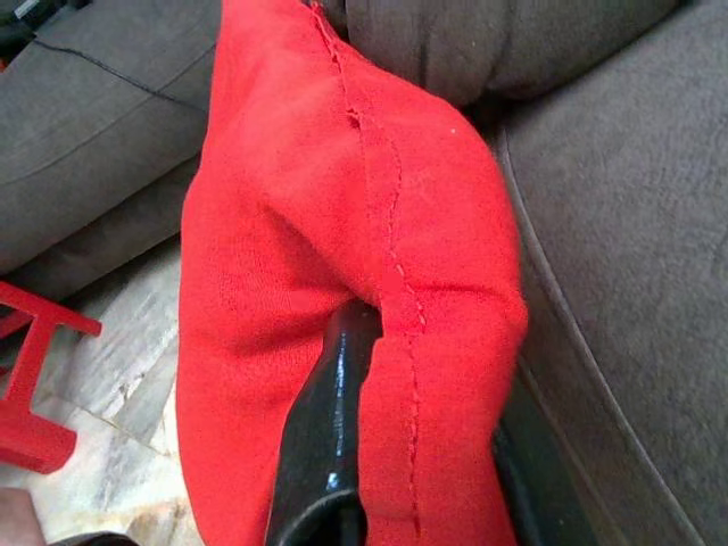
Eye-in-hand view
Input: What depth would a depth sensor at the camera report for pixel (447, 262), in cm? No need to be exact.
Output: 7
Input: Now find how far pixel (327, 214) is from pixel (251, 205). I need it in cm. No need to be exact.
Output: 3
Input: From the camera's point of view, is pixel (331, 174) or pixel (251, 205) farther away?
Output: pixel (251, 205)
Input: Compared to pixel (629, 299), how much farther from the lens is pixel (577, 76), in cm? No need to be exact.
Output: 5
Input: Which of pixel (206, 529) or pixel (327, 214) is the shorter distance from the camera?
Output: pixel (327, 214)
